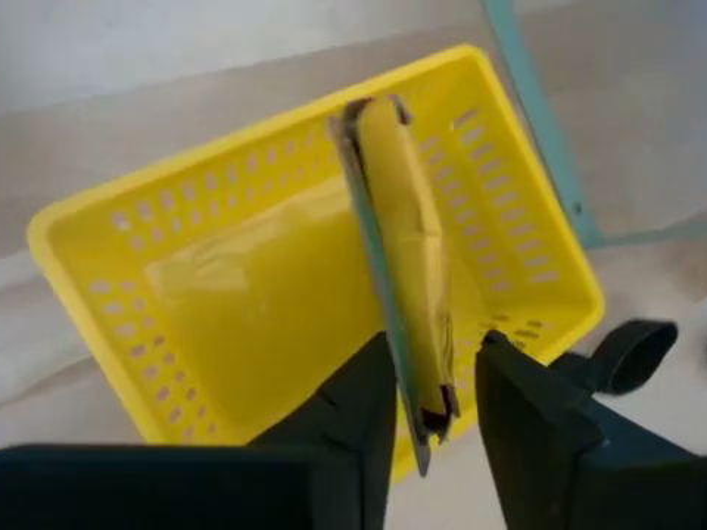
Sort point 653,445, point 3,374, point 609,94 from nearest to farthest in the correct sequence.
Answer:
point 653,445 < point 3,374 < point 609,94

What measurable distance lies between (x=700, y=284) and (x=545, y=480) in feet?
0.88

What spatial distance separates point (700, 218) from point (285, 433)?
30.5 centimetres

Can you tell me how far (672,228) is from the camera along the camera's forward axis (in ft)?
0.86

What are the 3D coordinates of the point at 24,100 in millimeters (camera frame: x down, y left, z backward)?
(-56, 111, -169)

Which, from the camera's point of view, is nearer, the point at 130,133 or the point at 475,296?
the point at 130,133

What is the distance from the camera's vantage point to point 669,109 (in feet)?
0.88

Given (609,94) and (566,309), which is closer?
(566,309)

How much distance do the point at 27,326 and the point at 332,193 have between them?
0.12m

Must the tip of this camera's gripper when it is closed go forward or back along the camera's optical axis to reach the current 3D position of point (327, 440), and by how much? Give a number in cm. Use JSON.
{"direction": "back", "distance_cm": 4.9}

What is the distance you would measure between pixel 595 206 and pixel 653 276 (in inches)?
2.13

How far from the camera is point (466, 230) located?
20.1 centimetres

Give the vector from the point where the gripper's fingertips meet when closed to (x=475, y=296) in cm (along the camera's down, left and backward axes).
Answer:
(-0.6, -3.7, -10.3)

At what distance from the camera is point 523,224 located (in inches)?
6.88

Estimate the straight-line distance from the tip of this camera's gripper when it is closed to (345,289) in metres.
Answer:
0.09

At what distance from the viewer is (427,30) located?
22.1 cm

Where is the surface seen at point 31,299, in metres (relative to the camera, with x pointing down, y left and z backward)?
(0.012, 0.106, -0.165)

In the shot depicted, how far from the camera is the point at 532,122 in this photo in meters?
0.24

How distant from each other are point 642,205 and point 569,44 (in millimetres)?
97

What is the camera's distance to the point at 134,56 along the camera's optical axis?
18.1cm

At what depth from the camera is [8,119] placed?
167mm

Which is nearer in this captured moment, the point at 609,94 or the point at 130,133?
the point at 130,133

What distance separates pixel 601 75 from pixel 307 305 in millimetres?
206

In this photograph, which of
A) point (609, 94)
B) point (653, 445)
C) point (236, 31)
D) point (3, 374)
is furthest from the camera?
point (609, 94)

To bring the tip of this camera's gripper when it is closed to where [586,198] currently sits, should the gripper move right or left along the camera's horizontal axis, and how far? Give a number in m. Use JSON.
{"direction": "right", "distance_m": 0.106}

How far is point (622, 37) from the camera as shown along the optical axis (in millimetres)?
261

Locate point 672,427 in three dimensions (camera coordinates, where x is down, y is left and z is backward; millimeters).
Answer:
(90, -176, -248)
